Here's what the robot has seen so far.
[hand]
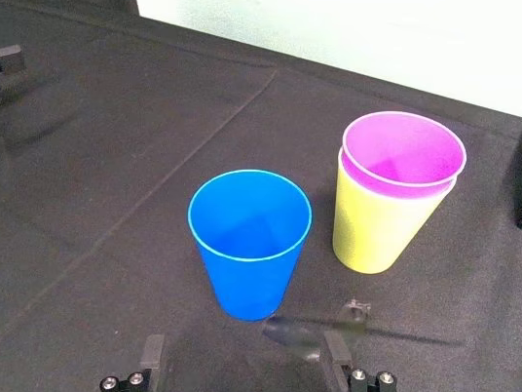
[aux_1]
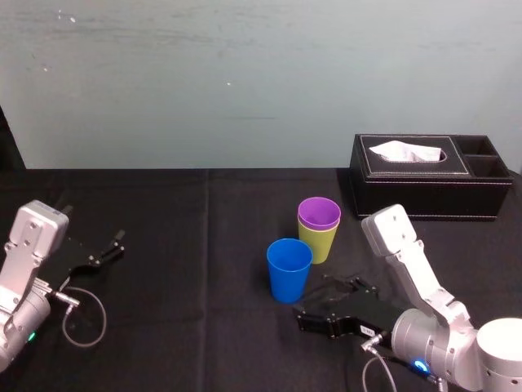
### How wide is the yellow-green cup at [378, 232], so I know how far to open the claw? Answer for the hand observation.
6.3 cm

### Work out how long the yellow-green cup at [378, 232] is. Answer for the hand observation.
9.8 cm

